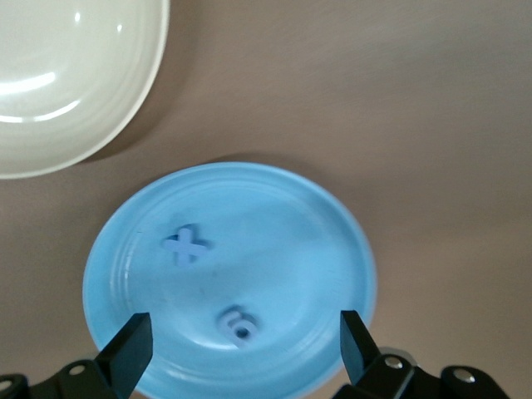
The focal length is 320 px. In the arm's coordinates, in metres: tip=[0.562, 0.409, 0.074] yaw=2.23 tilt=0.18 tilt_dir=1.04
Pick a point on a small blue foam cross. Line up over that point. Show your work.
Small blue foam cross: at (186, 244)
Spot straight below the gripper: (245, 255)
Offset right in the image ≈ -0.040 m
Offset up in the image ≈ 0.012 m
Image right, in the arm's axes = (cos(yaw), sin(yaw)) = (cos(2.23), sin(2.23)) = (-0.612, 0.790)
Image up, in the arm's axes = (-sin(yaw), cos(yaw)) = (-0.790, -0.612)
Move = offset right · image right + offset up · image up = -0.040 · (-0.612, 0.790) + 0.012 · (-0.790, -0.612) = (0.015, -0.039) m
New position = tip + move = (0.562, 0.409) + (0.015, -0.039) = (0.577, 0.370) m
Distance to move = √(0.015² + (-0.039)²) = 0.042 m
Lined up before the move (within 0.02 m)? 0.042 ≥ 0.02, so no
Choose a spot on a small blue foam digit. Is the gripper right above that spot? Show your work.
Small blue foam digit: at (238, 322)
Spot straight below the gripper: (245, 255)
Offset right in the image ≈ -0.007 m
Offset up in the image ≈ -0.053 m
Image right, in the arm's axes = (cos(yaw), sin(yaw)) = (cos(2.23), sin(2.23)) = (-0.612, 0.790)
Image up, in the arm's axes = (-sin(yaw), cos(yaw)) = (-0.790, -0.612)
Move = offset right · image right + offset up · image up = -0.007 · (-0.612, 0.790) + (-0.053) · (-0.790, -0.612) = (0.046, 0.027) m
New position = tip + move = (0.562, 0.409) + (0.046, 0.027) = (0.608, 0.436) m
Distance to move = √(0.046² + 0.027²) = 0.053 m
Lined up (within 0.02 m)? 0.053 ≥ 0.02, so no
